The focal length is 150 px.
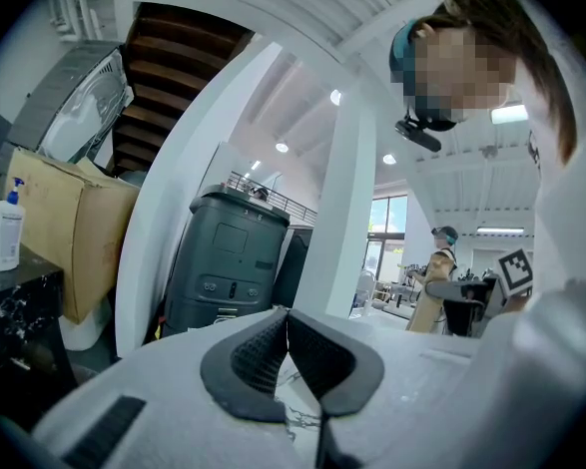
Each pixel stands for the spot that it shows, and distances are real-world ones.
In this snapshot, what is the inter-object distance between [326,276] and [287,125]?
6.150 metres

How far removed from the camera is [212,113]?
60.2 cm

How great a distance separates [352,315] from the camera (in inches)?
38.76

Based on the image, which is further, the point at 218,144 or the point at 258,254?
the point at 218,144

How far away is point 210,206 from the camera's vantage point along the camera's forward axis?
2.189ft

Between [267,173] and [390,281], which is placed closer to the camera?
[390,281]

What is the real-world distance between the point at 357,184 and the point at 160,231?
3.382 ft

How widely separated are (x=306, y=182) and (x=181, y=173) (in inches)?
249.40

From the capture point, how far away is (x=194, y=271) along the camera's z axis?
621 millimetres

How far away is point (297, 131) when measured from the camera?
5.146 meters

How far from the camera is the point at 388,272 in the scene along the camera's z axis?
4.895 meters

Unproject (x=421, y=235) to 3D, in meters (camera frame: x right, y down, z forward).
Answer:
(4.359, 0.044, 4.261)

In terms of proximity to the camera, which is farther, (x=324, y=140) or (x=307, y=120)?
(x=324, y=140)

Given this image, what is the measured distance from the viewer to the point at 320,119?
4464mm

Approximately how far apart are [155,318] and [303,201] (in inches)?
246.88

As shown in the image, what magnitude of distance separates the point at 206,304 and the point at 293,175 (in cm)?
623.7

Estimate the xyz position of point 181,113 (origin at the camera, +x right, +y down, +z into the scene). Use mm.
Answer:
(-1193, -1324, 1127)

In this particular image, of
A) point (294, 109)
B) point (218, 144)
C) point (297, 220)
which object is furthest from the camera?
point (297, 220)

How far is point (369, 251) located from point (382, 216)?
1580mm

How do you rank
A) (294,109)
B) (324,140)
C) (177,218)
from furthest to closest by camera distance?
1. (324,140)
2. (294,109)
3. (177,218)

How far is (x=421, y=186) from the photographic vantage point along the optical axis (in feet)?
6.646

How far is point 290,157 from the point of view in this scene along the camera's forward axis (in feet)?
19.678

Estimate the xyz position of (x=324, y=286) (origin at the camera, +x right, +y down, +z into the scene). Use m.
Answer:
(0.153, 0.250, 0.692)
